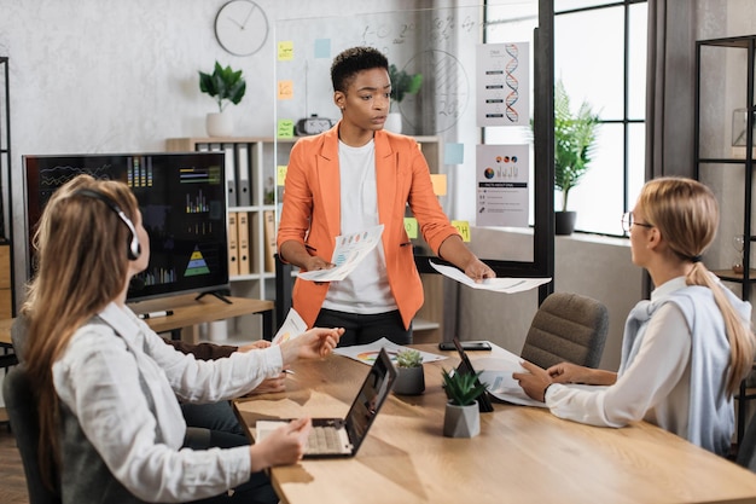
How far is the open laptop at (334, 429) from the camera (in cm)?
227.0
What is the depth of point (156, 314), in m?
5.00
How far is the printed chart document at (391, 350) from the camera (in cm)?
322.3
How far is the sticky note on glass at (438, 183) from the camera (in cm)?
470.3
